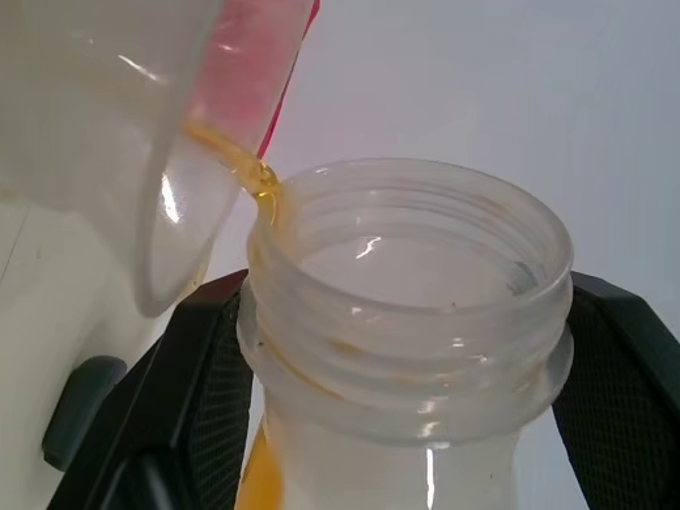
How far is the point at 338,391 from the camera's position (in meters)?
0.072

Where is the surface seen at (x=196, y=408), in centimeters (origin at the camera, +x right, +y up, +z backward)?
(-1.7, -1.8, -6.1)

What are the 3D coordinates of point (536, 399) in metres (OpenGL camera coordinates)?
(0.029, -0.021, -0.076)

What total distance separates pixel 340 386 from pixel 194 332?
2.2 centimetres

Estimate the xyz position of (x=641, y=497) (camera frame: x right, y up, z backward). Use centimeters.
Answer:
(3.9, -3.1, -6.6)

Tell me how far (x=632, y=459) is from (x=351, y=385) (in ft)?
0.126

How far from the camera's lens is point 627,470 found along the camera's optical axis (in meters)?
0.069

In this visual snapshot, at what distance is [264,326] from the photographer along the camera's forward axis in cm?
7.4

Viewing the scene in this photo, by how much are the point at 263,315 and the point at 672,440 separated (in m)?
0.054

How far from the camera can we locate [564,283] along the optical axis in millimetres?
81

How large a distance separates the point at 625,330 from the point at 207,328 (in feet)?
0.190

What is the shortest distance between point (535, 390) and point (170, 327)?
54mm

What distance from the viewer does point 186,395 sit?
0.062 m

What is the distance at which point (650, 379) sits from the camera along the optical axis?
0.213 ft

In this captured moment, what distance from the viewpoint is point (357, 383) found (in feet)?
0.233

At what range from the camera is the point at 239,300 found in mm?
79

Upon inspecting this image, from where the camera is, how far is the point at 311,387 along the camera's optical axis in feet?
0.238
